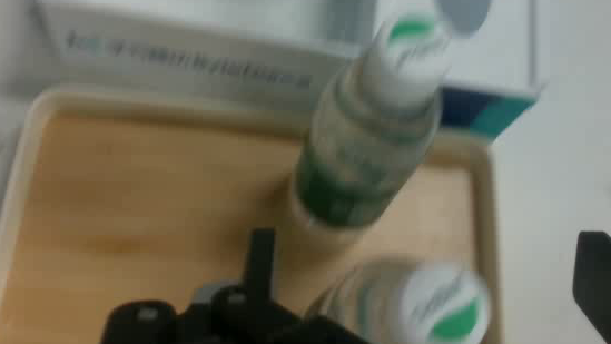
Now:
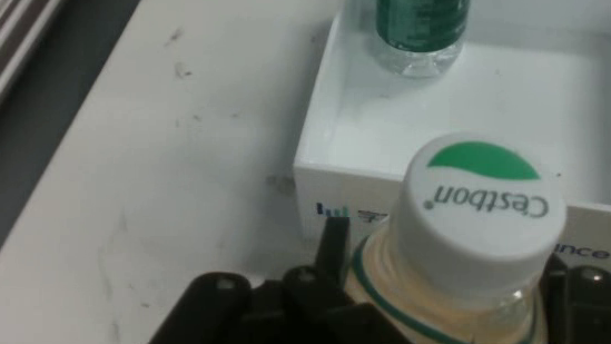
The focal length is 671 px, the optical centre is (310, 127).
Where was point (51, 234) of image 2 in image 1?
out of view
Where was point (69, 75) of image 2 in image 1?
out of view
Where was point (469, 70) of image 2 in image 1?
out of view
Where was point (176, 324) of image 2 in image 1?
on the gripper
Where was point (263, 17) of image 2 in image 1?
out of view
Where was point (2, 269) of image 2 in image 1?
out of view
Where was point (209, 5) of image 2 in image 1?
out of view
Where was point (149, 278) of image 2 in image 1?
out of view
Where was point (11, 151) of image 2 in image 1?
out of view
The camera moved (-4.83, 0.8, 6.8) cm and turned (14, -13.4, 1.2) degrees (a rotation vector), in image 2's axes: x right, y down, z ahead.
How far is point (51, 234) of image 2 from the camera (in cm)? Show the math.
Same point in image 1: out of view, so can't triangulate
Depth ≈ 40.8 cm
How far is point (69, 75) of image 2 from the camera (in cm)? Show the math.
Same point in image 1: out of view, so can't triangulate
Depth ≈ 75.7 cm
